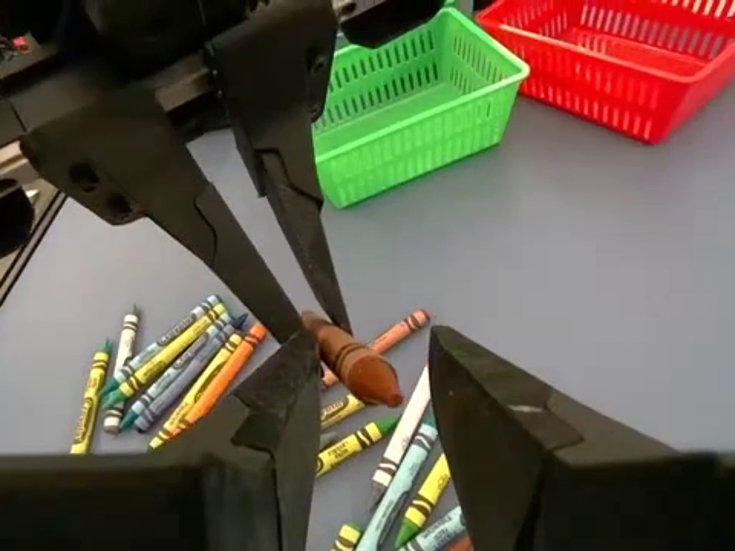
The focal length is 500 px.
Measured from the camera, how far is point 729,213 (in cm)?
29.1

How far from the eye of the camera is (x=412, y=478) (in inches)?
9.09

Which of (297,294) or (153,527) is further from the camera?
(297,294)

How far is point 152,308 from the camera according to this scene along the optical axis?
33.2cm

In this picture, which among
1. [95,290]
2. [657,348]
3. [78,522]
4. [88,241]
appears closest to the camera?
[78,522]

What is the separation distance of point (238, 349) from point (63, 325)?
149 millimetres

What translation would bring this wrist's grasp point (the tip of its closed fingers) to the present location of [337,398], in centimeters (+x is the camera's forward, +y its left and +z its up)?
(15.6, 1.8, -4.8)

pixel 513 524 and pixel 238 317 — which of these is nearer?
pixel 513 524

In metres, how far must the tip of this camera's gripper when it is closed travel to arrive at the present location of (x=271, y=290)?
0.029

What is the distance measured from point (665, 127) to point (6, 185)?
34.0 centimetres

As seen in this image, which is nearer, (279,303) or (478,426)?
(478,426)

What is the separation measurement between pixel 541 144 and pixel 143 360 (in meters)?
0.296

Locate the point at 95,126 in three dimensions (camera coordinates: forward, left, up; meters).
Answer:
(0.099, 0.057, 0.031)

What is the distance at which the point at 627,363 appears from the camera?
0.824 feet

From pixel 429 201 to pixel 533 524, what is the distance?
0.942 feet

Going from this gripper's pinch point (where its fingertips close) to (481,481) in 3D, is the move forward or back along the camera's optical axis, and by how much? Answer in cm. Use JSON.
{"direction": "back", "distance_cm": 2.9}

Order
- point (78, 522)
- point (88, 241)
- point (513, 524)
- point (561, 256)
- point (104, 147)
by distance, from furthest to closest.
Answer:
1. point (88, 241)
2. point (561, 256)
3. point (104, 147)
4. point (513, 524)
5. point (78, 522)

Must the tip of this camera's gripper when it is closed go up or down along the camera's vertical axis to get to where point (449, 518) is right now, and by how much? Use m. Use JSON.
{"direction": "down", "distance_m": 0.086}

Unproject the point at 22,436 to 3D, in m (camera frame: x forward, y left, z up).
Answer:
(0.290, 0.212, -0.100)

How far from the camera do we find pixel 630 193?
0.312 meters

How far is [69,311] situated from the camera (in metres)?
0.346

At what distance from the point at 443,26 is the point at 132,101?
34.0 centimetres

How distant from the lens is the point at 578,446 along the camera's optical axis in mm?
63

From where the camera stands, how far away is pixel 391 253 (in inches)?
12.61

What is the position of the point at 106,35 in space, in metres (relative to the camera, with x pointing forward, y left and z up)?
(0.103, 0.056, 0.052)

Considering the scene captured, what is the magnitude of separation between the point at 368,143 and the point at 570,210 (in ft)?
0.426

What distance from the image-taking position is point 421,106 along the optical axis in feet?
1.315
